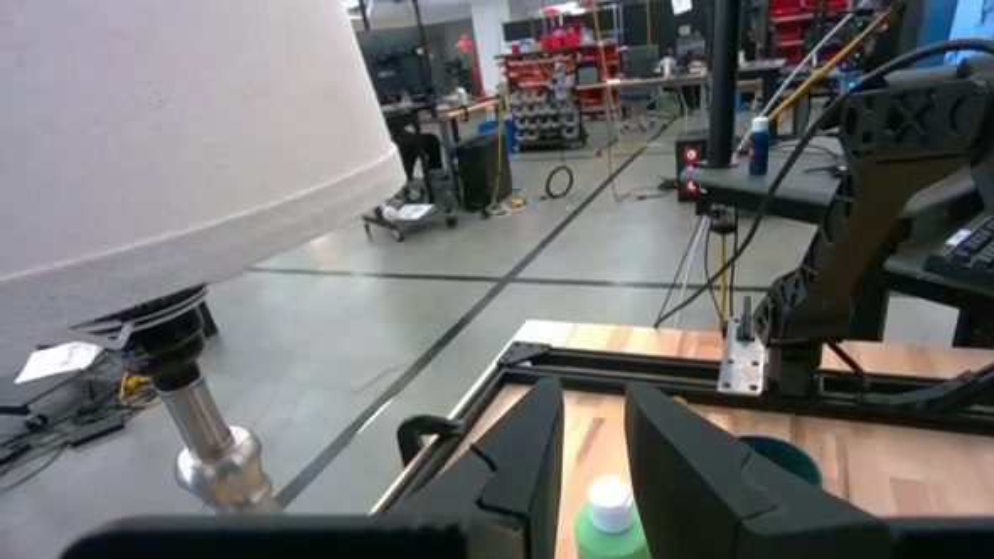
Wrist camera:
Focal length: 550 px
Give the pixel coordinates of the green bottle.
Answer:
[610, 536]
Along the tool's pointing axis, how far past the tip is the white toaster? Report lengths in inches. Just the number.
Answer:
no white toaster in this image
